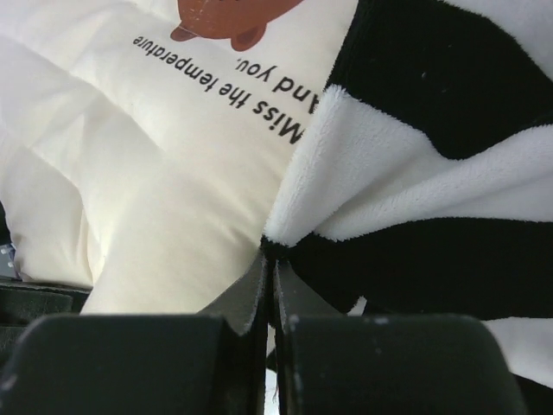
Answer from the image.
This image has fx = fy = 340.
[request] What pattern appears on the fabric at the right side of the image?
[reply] The fabric bears broad black and white stripes.
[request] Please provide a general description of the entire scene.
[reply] A dark gripper at the bottom of the view is positioned against soft fabric items. On the left is a puffy cream-coloured item with printed text and part of a brown cartoon figure, and on the right is a plush fabric in black and white.
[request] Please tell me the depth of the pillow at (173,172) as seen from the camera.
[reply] 174 mm
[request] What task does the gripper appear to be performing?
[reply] Handling soft fabric items
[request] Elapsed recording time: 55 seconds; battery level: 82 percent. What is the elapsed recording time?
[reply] The elapsed recording time is 55 seconds.
